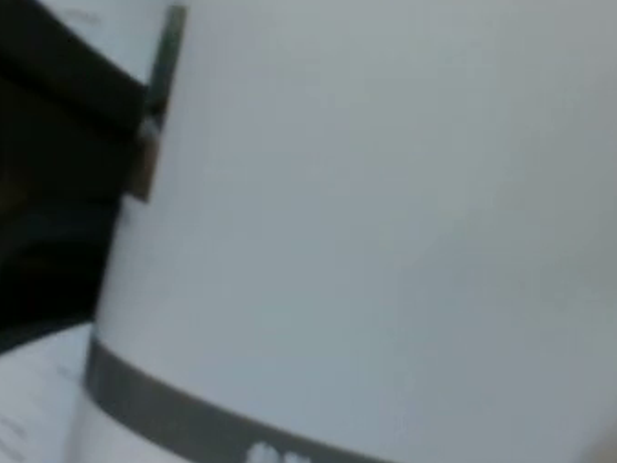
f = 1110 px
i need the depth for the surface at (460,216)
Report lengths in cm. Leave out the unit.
12.7
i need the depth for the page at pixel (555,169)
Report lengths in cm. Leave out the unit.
12.4
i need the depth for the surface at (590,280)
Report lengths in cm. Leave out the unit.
12.4
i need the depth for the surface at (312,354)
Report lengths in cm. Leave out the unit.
13.5
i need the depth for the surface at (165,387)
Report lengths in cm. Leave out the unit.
14.5
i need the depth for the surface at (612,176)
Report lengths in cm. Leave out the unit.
12.3
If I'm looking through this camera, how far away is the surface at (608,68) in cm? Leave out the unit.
12.2
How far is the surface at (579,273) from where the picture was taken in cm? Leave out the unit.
12.4
